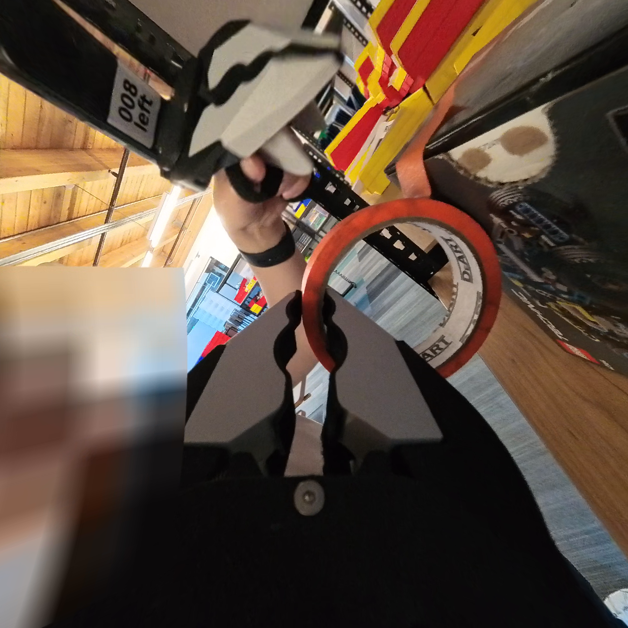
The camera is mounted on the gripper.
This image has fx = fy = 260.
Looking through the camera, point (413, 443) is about 64 mm away.
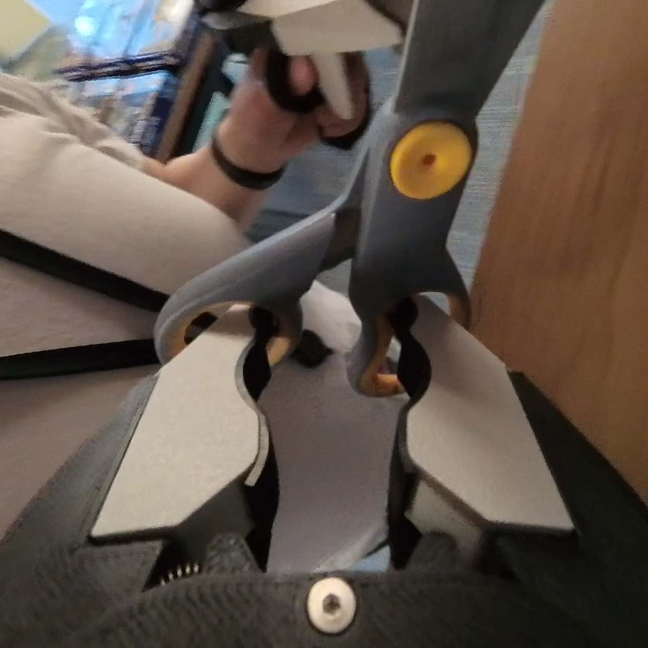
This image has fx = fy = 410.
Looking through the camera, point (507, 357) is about 200 mm away.
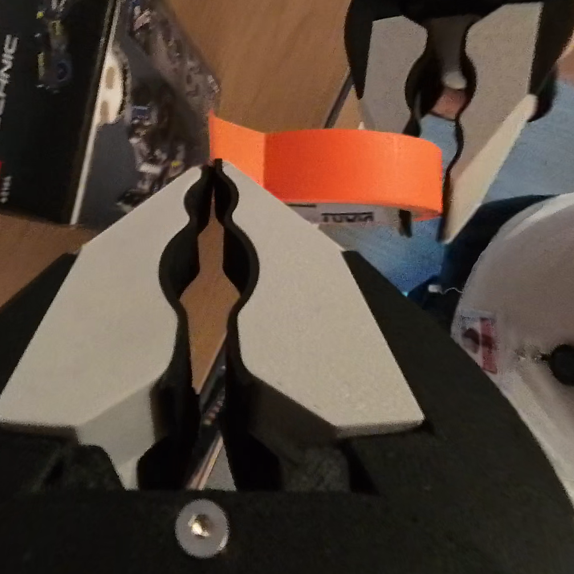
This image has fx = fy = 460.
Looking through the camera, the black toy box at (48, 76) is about 192 mm away.
